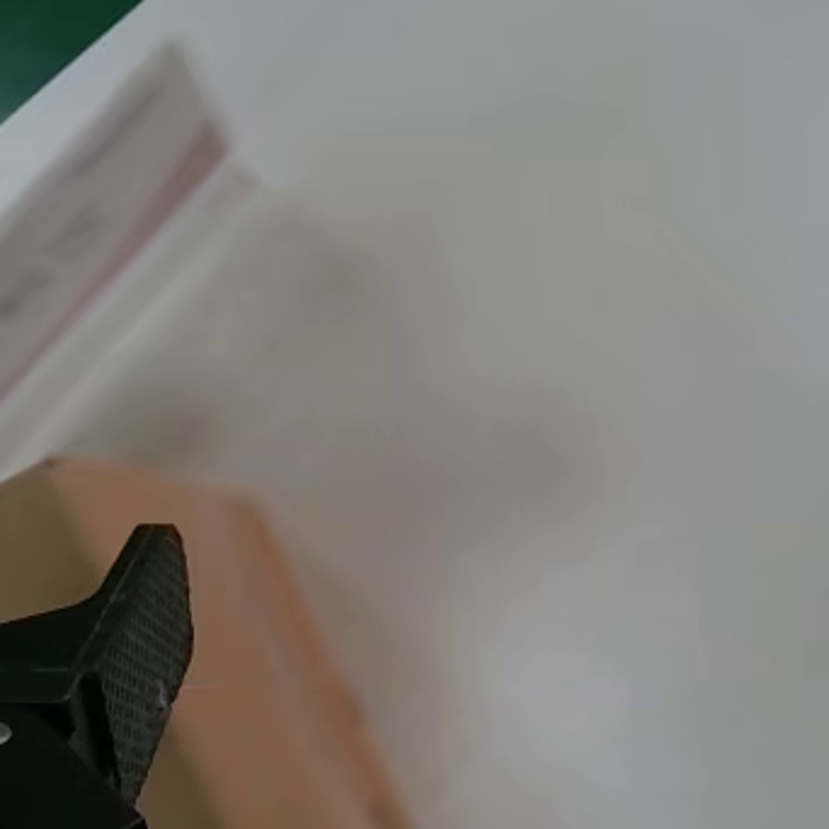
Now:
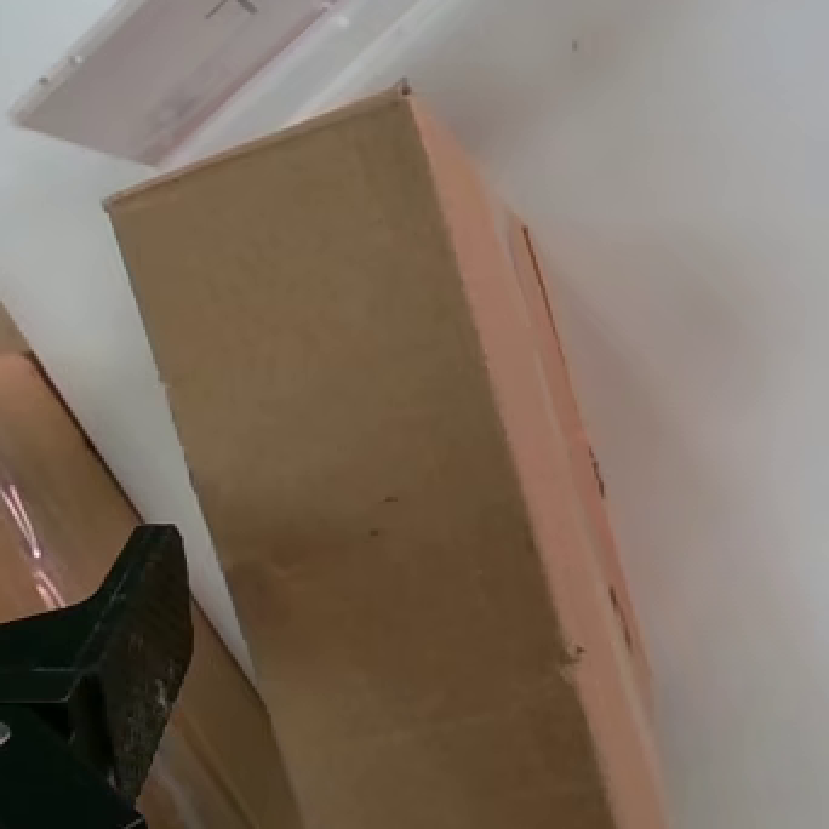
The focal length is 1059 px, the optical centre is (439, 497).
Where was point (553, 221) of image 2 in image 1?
[271, 494]
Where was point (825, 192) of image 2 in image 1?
[491, 435]
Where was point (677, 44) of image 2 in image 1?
[347, 338]
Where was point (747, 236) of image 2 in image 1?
[436, 480]
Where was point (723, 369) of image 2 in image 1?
[441, 594]
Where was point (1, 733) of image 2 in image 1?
on the gripper
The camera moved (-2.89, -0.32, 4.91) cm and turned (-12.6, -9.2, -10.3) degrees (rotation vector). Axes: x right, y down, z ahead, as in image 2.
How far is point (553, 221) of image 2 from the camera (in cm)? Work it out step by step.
Same point in image 1: (271, 494)
Lens distortion: small
Corrected for the turn = (271, 494) rotated by (12.6, 9.2, 10.3) degrees = (464, 244)
Disparity in x = 464 - 553 = -89 px
Pixels from centre = 464 - 439 = 25 px
Depth = (focal length * move right - pixels from centre * move ahead) / disparity = (1059 * (-2.89) - 25 * 4.91) / (-89) = (-3060.51 - 122.75) / (-89) = -3183.26 / (-89) = 35.8 cm
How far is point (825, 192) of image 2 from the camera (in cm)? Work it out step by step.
Same point in image 1: (491, 435)
Lens distortion: small
Corrected for the turn = (491, 435) rotated by (12.6, 9.2, 10.3) degrees = (702, 218)
Disparity in x = 702 - 825 = -123 px
Pixels from centre = 702 - 439 = 263 px
Depth = (focal length * move right - pixels from centre * move ahead) / disparity = (1059 * (-2.89) - 263 * 4.91) / (-123) = (-3060.51 - 1291.33) / (-123) = -4351.84 / (-123) = 35.4 cm
